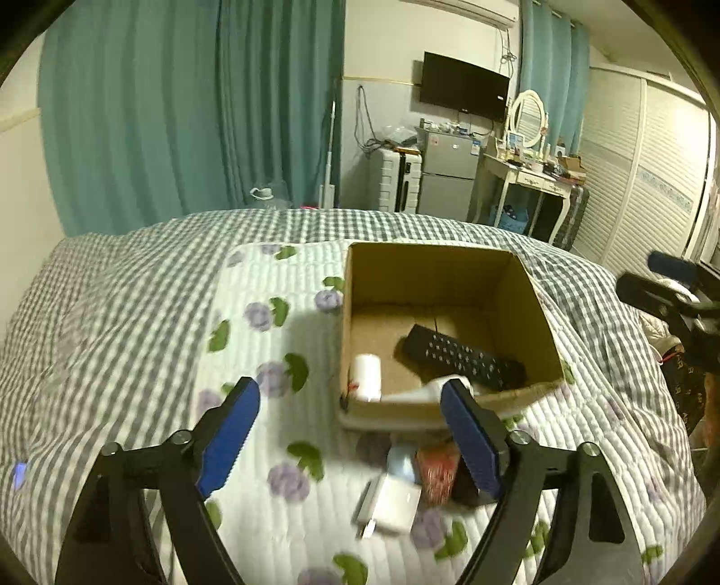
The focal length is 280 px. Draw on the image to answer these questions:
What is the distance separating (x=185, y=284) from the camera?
1.058 feet

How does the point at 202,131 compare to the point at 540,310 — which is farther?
the point at 202,131

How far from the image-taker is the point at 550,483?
54 millimetres

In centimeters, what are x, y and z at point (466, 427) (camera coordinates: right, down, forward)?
(4.1, 4.2, 8.5)

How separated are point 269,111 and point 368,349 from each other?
6.605 feet

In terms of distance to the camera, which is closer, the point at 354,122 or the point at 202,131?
the point at 202,131

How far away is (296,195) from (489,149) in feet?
5.104

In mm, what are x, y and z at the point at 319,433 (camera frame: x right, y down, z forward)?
(-31, 128, 262)

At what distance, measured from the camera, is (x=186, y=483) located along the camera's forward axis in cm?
5.2

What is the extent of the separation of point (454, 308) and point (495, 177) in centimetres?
192.2

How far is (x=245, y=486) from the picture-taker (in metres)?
0.205

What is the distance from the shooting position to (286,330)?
13.54 inches

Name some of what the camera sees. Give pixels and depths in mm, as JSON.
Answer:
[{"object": "white cylinder", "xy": [367, 376], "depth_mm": 283}, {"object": "white charger block", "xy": [394, 502], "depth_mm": 203}, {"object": "reddish packet", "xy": [437, 468], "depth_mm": 233}, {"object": "grey checked cover", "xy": [135, 279], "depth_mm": 289}, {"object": "black remote", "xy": [464, 358], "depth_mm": 292}, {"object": "open cardboard box", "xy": [531, 297], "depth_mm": 266}]

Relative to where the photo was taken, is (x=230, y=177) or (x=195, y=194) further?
(x=230, y=177)

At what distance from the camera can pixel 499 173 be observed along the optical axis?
158.3 cm

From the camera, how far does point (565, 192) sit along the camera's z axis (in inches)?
59.94

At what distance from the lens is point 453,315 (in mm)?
369

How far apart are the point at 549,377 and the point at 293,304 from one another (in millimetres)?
327
